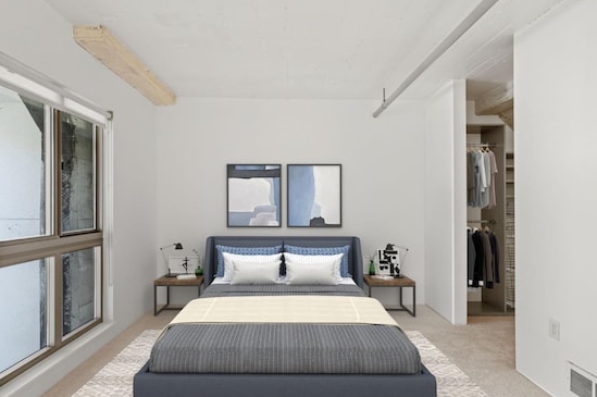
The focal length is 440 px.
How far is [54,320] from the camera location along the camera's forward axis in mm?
3391

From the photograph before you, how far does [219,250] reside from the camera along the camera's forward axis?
5.27 metres

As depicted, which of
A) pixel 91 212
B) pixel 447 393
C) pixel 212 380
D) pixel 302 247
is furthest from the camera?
pixel 302 247

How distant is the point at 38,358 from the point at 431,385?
281 cm

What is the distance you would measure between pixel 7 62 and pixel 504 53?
4.00m

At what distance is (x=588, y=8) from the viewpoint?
2.78 meters

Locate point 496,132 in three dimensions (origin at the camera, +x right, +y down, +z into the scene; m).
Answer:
(2.57, -0.86, 5.78)

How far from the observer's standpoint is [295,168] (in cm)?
576

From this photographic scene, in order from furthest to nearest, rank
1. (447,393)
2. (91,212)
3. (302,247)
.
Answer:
(302,247) → (91,212) → (447,393)

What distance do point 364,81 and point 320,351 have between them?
3306 mm

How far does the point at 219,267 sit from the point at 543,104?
3.68 metres

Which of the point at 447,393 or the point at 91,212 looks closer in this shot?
the point at 447,393

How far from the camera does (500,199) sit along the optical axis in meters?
5.58

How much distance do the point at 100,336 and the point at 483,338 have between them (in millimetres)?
3748

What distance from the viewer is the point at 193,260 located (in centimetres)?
553

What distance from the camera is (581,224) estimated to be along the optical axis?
284 centimetres

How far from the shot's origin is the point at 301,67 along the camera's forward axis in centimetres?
453

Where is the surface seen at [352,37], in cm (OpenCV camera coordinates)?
(46, -137, 375)

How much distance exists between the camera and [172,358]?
2.68 metres

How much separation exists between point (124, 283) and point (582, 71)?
4.42 metres

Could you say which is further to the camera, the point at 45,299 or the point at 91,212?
the point at 91,212

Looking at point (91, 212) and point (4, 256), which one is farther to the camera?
point (91, 212)

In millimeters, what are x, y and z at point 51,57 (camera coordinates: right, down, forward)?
(-1821, -1042, 3181)
